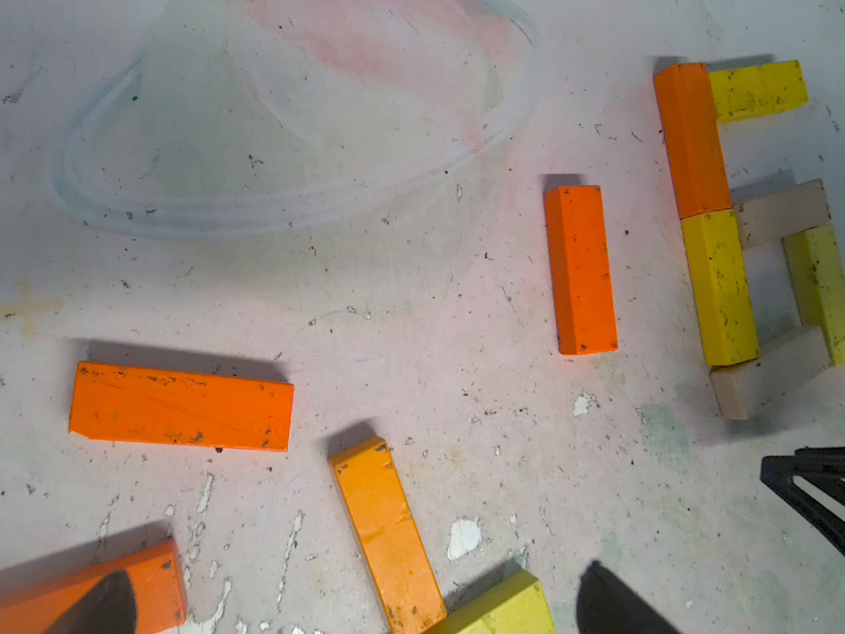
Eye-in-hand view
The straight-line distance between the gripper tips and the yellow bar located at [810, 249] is 39.1 centimetres.
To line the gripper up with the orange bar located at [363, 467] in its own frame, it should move 0.3 centimetres to the right and 7.6 centimetres down.
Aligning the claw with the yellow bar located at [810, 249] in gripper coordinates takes 30.8 centimetres to the right and 2.6 centimetres down.
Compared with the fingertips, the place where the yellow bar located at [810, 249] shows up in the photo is higher.
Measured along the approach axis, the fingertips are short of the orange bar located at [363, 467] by 10.4 centimetres.
